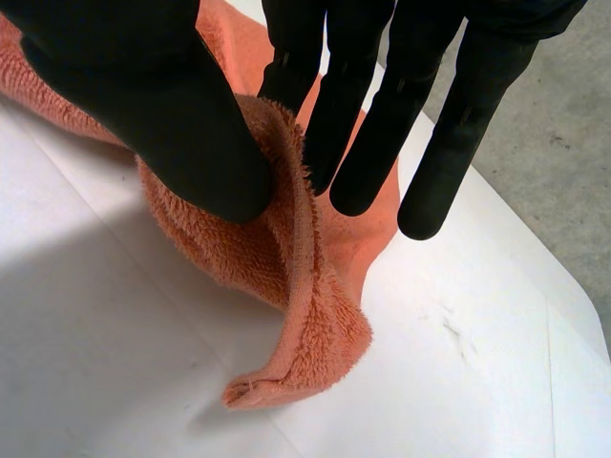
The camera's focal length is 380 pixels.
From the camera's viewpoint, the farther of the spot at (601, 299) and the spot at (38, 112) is the spot at (601, 299).
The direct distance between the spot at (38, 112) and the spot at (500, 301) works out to 37.0 cm.
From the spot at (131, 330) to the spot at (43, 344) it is 2.8 cm.
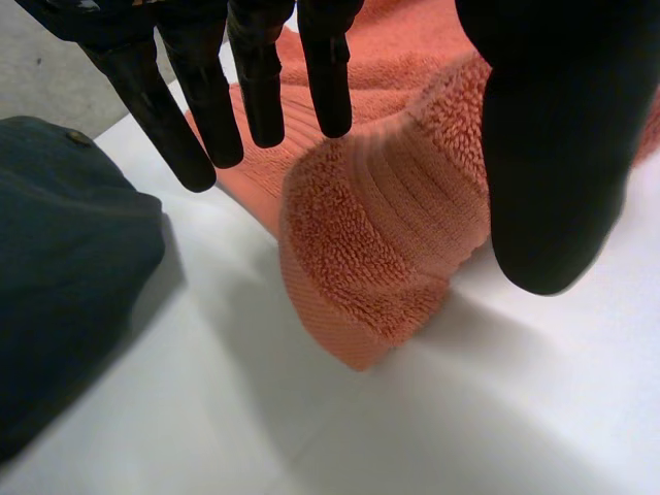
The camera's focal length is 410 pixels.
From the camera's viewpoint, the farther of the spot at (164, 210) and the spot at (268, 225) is the spot at (164, 210).
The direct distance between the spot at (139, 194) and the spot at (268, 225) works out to 9.6 cm.
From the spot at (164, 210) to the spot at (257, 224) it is 7.9 cm.
